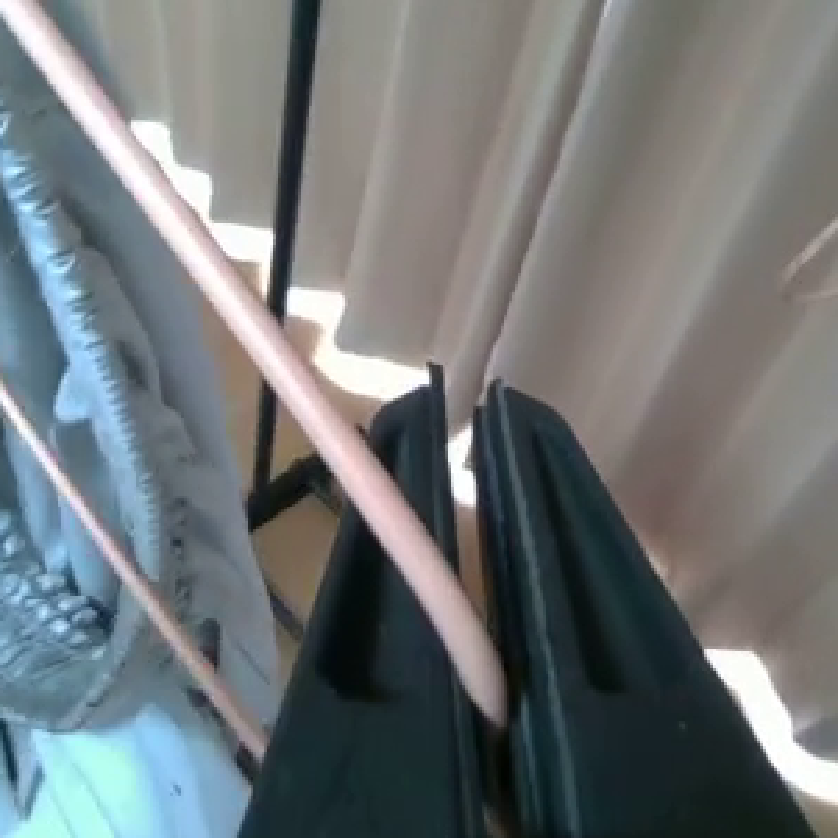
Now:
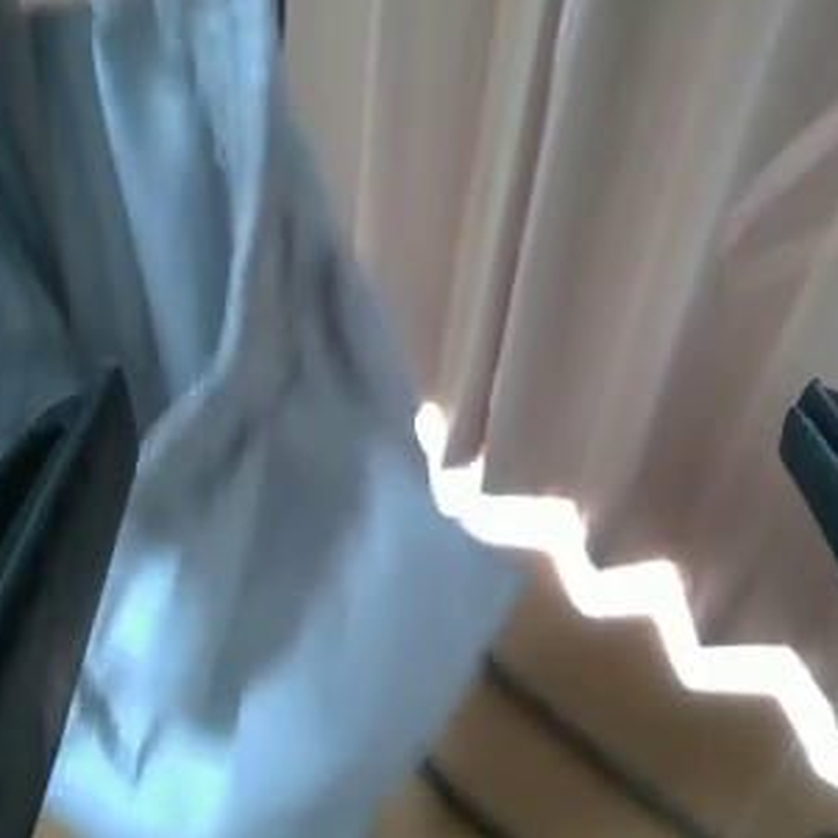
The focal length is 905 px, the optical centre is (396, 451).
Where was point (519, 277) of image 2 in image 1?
[532, 252]
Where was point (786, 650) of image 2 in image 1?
[750, 653]
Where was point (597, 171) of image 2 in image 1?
[627, 154]
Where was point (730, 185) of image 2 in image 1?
[762, 185]
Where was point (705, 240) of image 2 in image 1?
[729, 239]
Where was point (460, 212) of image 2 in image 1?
[480, 180]
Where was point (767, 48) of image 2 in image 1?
[820, 49]
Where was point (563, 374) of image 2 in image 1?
[565, 355]
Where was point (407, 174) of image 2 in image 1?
[430, 133]
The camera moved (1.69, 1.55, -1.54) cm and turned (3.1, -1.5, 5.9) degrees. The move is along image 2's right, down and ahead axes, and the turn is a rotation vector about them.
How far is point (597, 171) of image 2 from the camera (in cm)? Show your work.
Same point in image 1: (627, 154)
Lens distortion: small
With the camera's turn undone = (627, 154) rotated by (-3.1, 1.5, -5.9) degrees = (619, 183)
Parallax in x = 619 - 597 = 22 px
Pixels from centre = 619 - 396 = 223 px
Depth = (focal length * move right - pixels from centre * move ahead) / parallax = (905 * 1.69 - 223 * (-1.54)) / 22 = (1529.45 - (-343.42)) / 22 = 1872.87 / 22 = 85.1 cm
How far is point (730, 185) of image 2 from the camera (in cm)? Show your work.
Same point in image 1: (762, 185)
Lens distortion: small
With the camera's turn undone = (762, 185) rotated by (-3.1, 1.5, -5.9) degrees = (757, 198)
Parallax in x = 757 - 730 = 27 px
Pixels from centre = 757 - 396 = 361 px
Depth = (focal length * move right - pixels from centre * move ahead) / parallax = (905 * 1.69 - 361 * (-1.54)) / 27 = (1529.45 - (-555.94)) / 27 = 2085.39 / 27 = 77.2 cm
